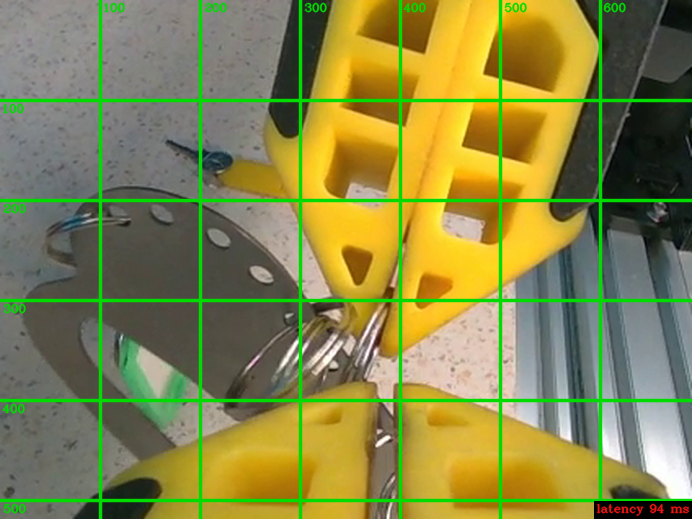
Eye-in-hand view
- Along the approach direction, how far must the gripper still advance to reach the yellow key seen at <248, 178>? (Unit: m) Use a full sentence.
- The forward offset of the yellow key seen at <248, 178> from the gripper's fingertips along the tool axis is 0.243 m.
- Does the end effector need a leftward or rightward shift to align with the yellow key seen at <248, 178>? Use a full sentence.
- To grasp the yellow key seen at <248, 178>, the jaws have to slide left.
